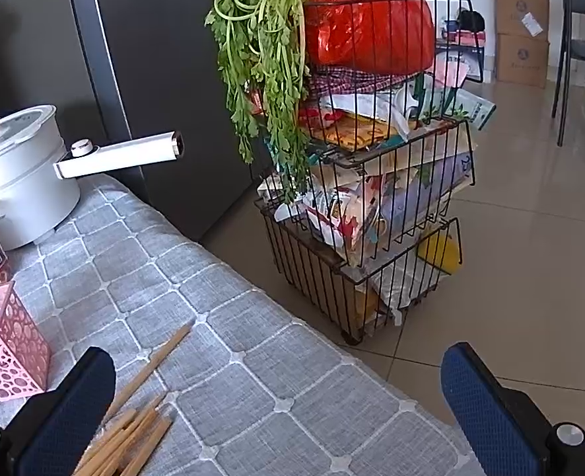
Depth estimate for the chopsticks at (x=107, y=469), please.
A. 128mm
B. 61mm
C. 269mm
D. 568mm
C
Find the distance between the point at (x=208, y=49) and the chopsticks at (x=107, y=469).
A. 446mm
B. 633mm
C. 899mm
C
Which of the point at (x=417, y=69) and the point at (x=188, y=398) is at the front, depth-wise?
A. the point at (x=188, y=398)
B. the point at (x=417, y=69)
A
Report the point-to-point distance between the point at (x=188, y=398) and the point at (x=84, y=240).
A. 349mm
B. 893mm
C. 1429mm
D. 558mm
A
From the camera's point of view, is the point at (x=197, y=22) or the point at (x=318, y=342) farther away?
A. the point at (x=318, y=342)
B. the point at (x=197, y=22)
B
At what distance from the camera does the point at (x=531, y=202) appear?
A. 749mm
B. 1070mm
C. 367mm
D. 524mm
B
